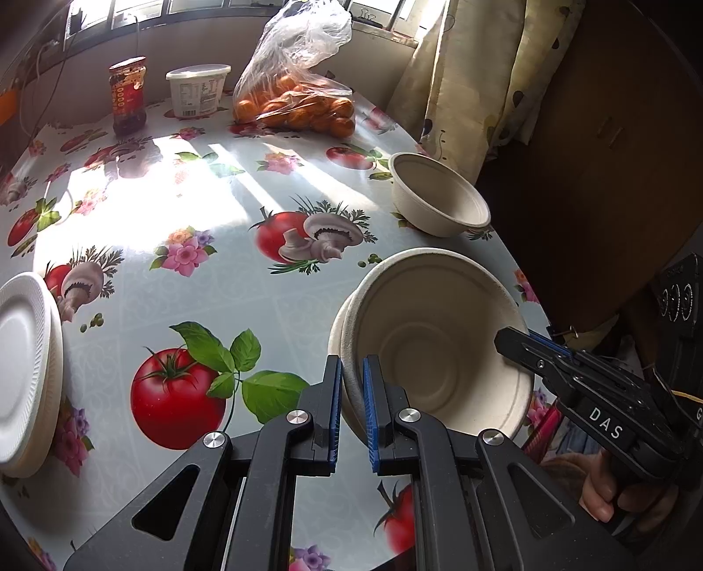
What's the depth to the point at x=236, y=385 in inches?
6.1
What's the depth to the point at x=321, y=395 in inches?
3.6
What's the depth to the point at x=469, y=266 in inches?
6.4
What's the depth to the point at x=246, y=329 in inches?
7.0
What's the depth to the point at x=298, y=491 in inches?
5.0
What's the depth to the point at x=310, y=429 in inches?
3.0
